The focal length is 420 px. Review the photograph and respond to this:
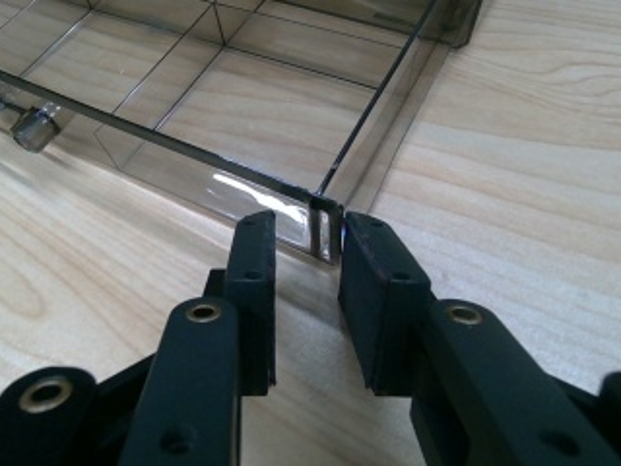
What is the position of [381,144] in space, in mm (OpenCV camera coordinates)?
(21, -27, 130)

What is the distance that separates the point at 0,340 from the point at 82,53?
0.399 ft

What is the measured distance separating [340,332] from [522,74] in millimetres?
112

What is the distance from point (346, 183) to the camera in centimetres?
11.6

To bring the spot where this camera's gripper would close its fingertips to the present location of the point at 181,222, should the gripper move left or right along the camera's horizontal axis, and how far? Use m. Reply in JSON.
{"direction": "left", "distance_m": 0.038}

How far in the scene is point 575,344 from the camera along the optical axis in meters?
0.105

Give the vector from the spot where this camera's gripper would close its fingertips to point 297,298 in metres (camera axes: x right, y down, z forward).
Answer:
(-0.003, 0.011, -0.002)

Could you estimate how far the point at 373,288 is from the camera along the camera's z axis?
0.076 meters

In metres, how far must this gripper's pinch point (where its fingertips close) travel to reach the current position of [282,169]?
0.034

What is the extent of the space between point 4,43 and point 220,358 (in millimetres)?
196

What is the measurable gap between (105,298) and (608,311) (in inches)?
5.09

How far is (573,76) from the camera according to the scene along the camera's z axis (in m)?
0.150

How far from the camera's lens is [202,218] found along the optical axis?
0.383ft

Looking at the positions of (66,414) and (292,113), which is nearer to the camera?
(66,414)

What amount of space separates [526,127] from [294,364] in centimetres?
10.4

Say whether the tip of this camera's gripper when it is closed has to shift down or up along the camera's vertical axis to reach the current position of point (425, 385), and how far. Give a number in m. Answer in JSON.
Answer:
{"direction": "down", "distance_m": 0.019}

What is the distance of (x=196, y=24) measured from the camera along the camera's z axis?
17.4cm

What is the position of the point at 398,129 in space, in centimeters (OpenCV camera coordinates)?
(2.7, -3.3, 13.6)

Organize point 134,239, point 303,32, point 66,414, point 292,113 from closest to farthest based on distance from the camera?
point 66,414 → point 134,239 → point 292,113 → point 303,32

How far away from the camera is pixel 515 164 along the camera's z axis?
0.132m

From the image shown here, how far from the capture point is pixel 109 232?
124mm

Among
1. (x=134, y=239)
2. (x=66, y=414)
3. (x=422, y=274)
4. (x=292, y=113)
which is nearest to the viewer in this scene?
(x=66, y=414)

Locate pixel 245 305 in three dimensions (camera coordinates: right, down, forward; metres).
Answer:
(-0.011, 0.012, 0.072)

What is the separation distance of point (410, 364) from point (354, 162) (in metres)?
0.064

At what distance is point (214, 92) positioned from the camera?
0.500 ft

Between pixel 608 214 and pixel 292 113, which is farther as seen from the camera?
pixel 292 113

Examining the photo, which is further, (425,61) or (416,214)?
(425,61)
